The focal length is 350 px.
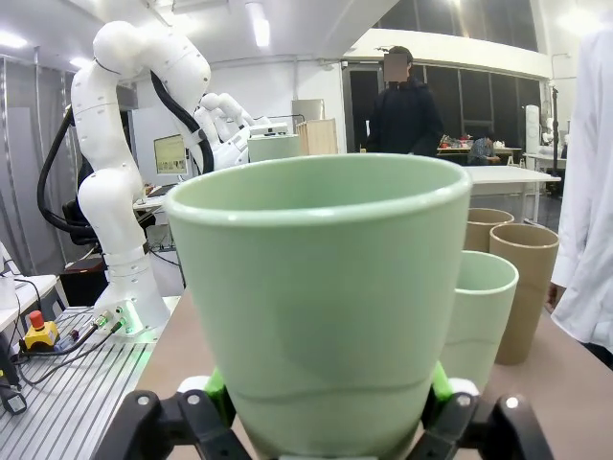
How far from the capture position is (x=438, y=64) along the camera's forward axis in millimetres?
5387

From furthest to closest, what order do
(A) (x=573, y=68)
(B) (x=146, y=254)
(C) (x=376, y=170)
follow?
(A) (x=573, y=68) → (B) (x=146, y=254) → (C) (x=376, y=170)

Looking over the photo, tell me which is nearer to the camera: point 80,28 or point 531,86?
point 80,28

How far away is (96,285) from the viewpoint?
2050mm

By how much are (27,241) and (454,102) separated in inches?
277.21

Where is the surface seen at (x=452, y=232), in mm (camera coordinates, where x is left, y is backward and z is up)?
(-28, -63, 2)

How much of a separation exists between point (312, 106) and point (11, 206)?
4.793 m

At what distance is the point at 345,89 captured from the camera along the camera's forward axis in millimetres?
5792

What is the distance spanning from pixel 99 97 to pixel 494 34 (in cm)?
683.9

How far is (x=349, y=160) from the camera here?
11.3 cm

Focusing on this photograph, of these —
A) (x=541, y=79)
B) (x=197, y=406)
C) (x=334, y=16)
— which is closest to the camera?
(x=197, y=406)

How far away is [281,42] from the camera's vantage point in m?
4.568

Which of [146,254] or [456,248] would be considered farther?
[146,254]

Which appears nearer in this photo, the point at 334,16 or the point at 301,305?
the point at 301,305

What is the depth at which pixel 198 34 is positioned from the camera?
3873mm

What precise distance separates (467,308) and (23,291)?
1.133 m

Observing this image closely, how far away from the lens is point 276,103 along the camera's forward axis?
5543 mm

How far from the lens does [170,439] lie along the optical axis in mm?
85

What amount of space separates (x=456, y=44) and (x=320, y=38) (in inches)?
103.85

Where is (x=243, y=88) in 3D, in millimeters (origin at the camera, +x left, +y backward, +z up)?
(1073, -5365, 2604)

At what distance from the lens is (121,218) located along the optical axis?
0.681 metres

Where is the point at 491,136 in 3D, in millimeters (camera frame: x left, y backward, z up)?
(-3691, -5963, 2114)
